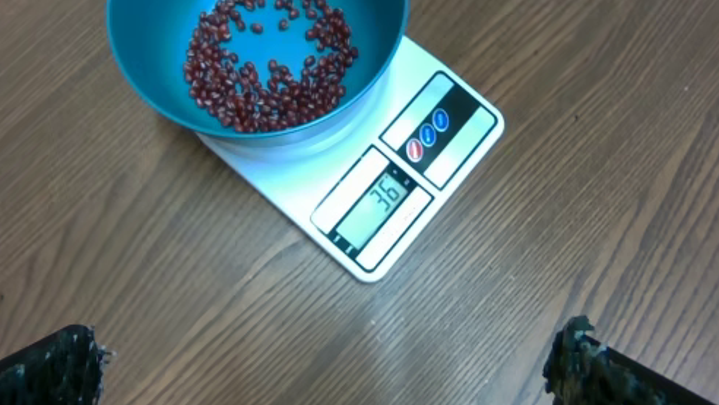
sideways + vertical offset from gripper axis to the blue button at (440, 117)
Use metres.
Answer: right by 0.075m / down by 0.030m
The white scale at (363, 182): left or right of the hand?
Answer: right
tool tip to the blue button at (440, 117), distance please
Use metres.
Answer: 0.257m
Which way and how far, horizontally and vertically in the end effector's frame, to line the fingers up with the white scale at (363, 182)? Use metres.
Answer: right by 0.021m / down by 0.065m
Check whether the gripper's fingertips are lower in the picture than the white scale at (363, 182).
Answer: yes
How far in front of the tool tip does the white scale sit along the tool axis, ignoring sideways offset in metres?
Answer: 0.214m
